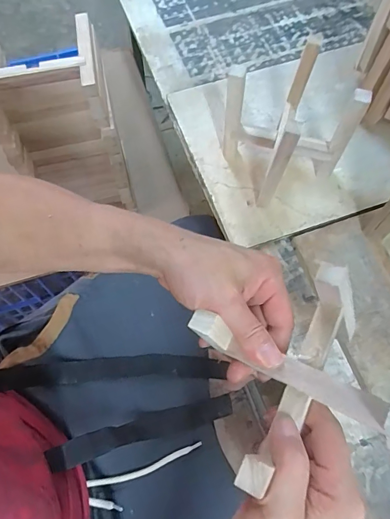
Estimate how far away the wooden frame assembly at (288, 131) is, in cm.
50.9
